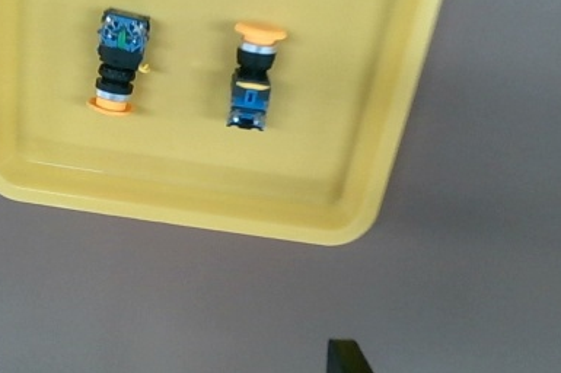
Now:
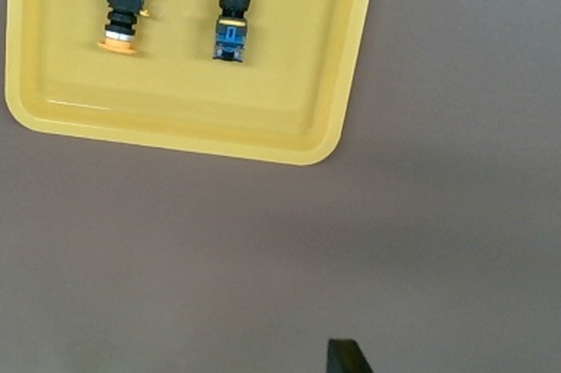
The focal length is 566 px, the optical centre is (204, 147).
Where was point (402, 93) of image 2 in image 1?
[453, 163]
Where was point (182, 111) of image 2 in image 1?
[189, 176]
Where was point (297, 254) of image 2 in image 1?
[318, 331]
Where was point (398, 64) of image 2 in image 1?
[451, 130]
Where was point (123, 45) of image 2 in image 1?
[117, 106]
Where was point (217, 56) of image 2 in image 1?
[233, 122]
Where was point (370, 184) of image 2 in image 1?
[407, 261]
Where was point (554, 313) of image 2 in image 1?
out of view
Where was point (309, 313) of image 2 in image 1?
out of view
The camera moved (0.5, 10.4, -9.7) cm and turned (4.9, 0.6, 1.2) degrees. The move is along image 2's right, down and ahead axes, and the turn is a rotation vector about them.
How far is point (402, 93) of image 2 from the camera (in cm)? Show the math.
Match in image 1: (453, 163)
Lens distortion: small
With the camera's turn undone = (453, 163) rotated by (-4.9, -0.6, -1.2) degrees = (448, 206)
Shift in y = 206 - 93 = 113 px
Pixels from centre = 206 - 147 = 59 px
Depth = (focal length * move down - pixels from centre * move ahead) / shift = (566 * 10.4 - 59 * (-9.7)) / 113 = (5886.4 - (-572.3)) / 113 = 6458.7 / 113 = 57.2 cm
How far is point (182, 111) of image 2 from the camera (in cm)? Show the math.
Match in image 1: (189, 176)
Lens distortion: small
With the camera's turn undone = (189, 176) rotated by (-4.9, -0.6, -1.2) degrees = (184, 225)
Shift in y = 225 - 111 = 114 px
Pixels from centre = 225 - 147 = 78 px
Depth = (focal length * move down - pixels from centre * move ahead) / shift = (566 * 10.4 - 78 * (-9.7)) / 114 = (5886.4 - (-756.6)) / 114 = 6643 / 114 = 58.3 cm
